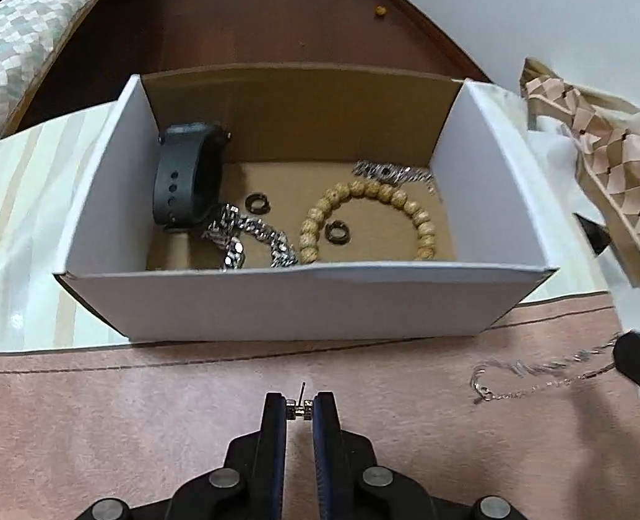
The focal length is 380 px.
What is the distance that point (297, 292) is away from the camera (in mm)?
125

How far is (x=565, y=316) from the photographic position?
19.2 cm

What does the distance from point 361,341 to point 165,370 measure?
0.093 meters

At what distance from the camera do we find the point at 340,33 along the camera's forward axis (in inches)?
47.93

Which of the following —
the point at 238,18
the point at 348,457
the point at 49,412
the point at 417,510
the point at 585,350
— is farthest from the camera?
the point at 238,18

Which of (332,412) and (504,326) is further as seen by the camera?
(504,326)

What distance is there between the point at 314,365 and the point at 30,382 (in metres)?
0.150

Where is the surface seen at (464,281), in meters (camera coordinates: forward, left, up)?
(0.126, -0.051, -0.007)

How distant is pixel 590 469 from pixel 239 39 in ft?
4.648

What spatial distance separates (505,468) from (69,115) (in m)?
0.393

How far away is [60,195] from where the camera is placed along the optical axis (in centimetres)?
20.3

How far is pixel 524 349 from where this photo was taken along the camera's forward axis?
180mm

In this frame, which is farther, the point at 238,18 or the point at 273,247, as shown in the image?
the point at 238,18

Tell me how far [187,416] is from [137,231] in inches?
3.60

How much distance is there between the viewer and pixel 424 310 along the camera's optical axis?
145 millimetres

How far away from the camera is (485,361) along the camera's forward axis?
0.175 m

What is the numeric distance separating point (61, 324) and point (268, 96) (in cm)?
16.4

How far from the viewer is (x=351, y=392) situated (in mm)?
163

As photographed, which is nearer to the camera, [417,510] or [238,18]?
[417,510]

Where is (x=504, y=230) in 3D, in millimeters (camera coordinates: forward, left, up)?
(156, -83, 15)

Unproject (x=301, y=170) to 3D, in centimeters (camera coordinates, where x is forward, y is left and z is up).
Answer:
(22.6, 1.1, 5.4)

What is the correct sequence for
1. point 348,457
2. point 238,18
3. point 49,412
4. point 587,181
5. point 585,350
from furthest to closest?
point 238,18 → point 587,181 → point 585,350 → point 49,412 → point 348,457

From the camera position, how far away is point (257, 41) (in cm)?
115.3
